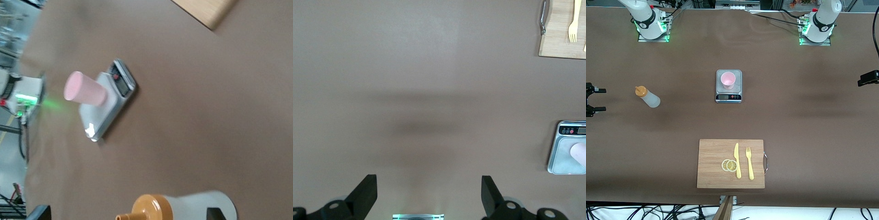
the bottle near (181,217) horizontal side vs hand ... Right
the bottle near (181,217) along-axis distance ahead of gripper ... 0.137 meters
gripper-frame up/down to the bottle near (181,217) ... Down by 0.075 meters
